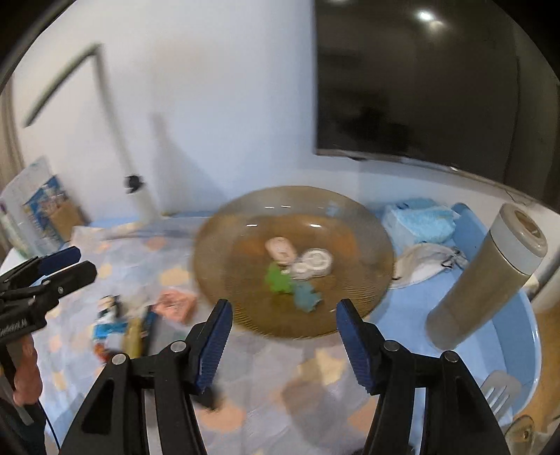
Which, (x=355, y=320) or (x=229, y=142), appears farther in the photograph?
(x=229, y=142)

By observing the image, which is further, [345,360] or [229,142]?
[229,142]

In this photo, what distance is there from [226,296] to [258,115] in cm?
29.2

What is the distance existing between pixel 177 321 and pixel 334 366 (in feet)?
0.69

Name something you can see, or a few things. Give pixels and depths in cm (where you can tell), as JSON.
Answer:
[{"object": "blue cloth", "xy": [420, 219], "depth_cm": 32.8}, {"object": "face mask", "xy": [427, 261], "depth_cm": 30.3}, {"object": "amber glass plate", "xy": [364, 280]}, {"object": "tall beige tumbler", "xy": [487, 276]}, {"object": "bench", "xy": [402, 315], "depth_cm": 26.0}]

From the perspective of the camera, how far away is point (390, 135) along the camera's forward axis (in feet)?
0.75

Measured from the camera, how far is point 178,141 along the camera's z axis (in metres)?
0.34

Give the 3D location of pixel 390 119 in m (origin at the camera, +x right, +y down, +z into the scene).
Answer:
(0.138, -0.162, 0.214)

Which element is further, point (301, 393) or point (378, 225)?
point (378, 225)

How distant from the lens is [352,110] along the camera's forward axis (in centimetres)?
21.5

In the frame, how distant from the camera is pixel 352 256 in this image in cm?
32.8

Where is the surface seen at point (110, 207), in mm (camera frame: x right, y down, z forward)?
(-478, -108, 450)

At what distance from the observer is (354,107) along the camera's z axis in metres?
0.21

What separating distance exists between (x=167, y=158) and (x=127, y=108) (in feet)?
0.50

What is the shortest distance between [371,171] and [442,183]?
7.12 inches

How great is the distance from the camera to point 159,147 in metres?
0.35

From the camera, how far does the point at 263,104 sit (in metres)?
0.30

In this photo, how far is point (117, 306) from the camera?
25.4 cm
